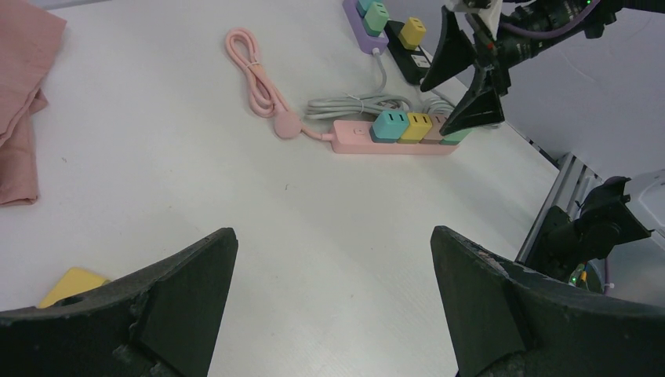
Is the teal plug seen at (389, 127) less broad than 100 mm?
A) No B) Yes
B) Yes
Compared to the yellow plug seen at (414, 31), which way vertically is the teal plug seen at (389, 127) in the image, down or up?
A) down B) up
A) down
